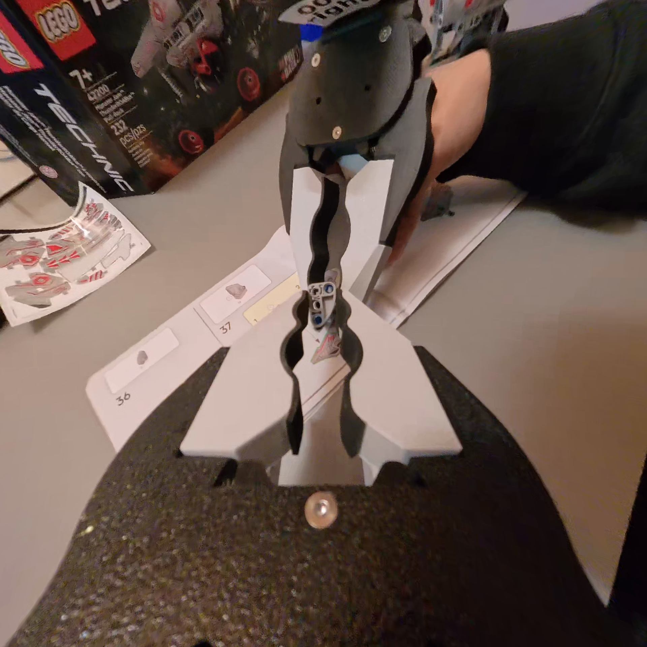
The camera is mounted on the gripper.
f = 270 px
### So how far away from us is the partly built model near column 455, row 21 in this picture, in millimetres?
237 millimetres

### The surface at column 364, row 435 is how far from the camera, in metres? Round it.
0.07 metres

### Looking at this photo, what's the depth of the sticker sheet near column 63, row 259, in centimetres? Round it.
25 centimetres

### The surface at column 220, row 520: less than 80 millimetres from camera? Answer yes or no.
yes

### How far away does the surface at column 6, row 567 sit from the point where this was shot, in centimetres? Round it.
15 centimetres

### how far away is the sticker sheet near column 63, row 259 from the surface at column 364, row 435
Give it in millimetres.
318 millimetres

